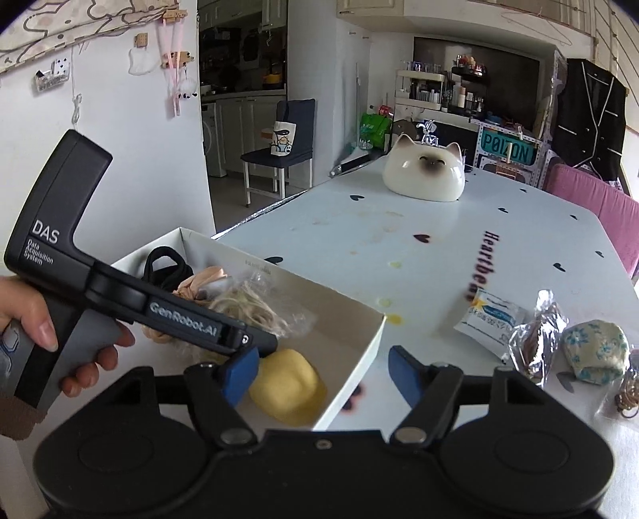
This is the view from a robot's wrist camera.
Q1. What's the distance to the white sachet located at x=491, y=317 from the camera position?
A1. roughly 280 mm

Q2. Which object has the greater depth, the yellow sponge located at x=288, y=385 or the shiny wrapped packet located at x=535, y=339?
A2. the shiny wrapped packet

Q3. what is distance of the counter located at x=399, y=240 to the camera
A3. roughly 426 mm

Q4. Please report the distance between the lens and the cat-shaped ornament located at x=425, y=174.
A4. roughly 528 mm

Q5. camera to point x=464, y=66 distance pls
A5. roughly 1358 mm

